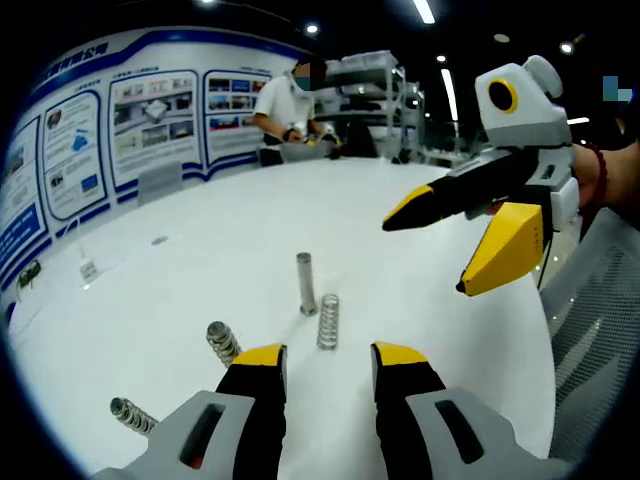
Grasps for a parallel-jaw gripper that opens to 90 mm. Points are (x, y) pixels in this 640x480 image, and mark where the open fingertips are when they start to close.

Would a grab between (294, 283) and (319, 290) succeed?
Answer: Yes

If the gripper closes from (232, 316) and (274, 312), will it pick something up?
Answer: No

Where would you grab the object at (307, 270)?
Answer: [[286, 288], [325, 284]]

